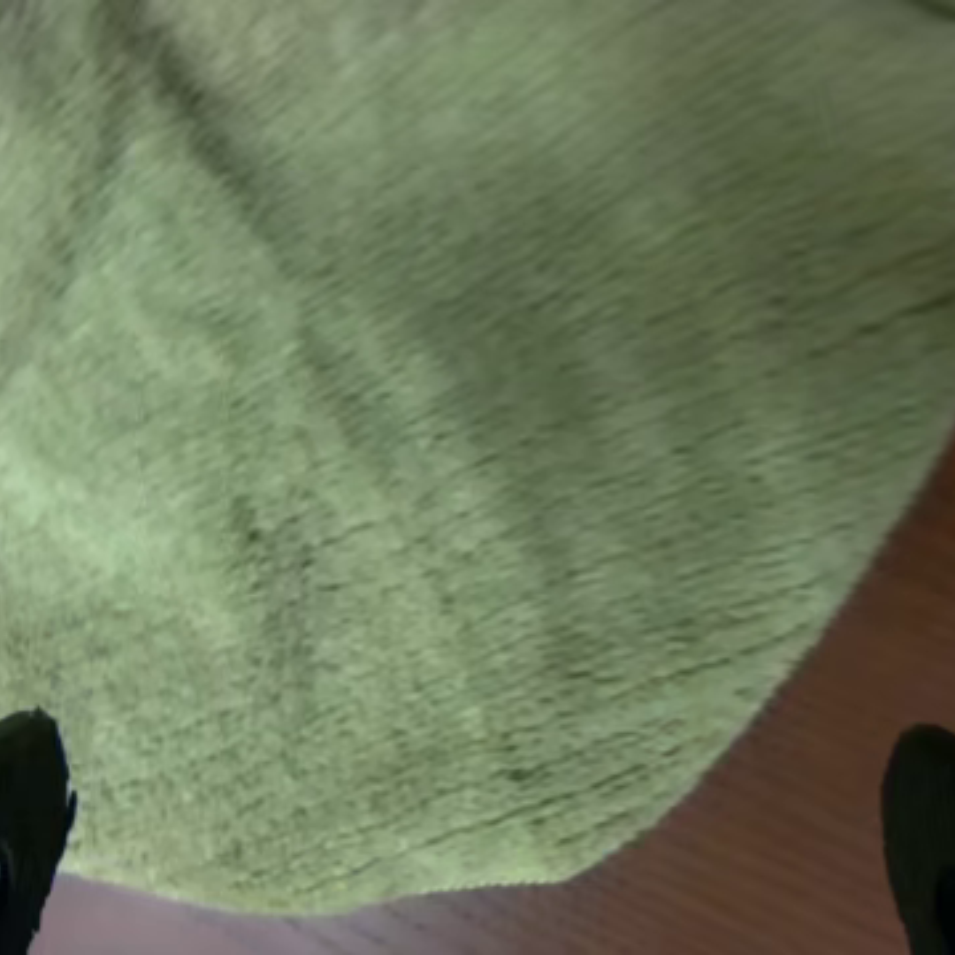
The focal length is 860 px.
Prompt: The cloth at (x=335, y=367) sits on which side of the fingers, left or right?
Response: Should be left.

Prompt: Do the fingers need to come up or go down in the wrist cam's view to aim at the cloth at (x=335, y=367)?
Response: Looks like up.

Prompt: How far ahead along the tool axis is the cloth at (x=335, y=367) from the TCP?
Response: It's 0.081 metres.

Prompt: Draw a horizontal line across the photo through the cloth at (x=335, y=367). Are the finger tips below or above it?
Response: In the photo, the finger tips are below the cloth at (x=335, y=367).

